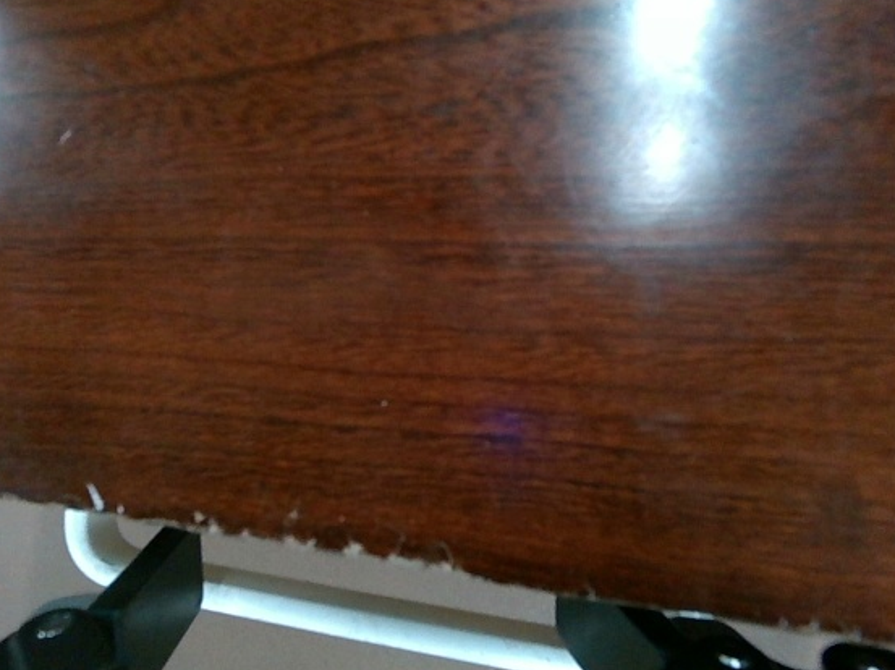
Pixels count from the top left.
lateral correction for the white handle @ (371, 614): Left 0.3 cm
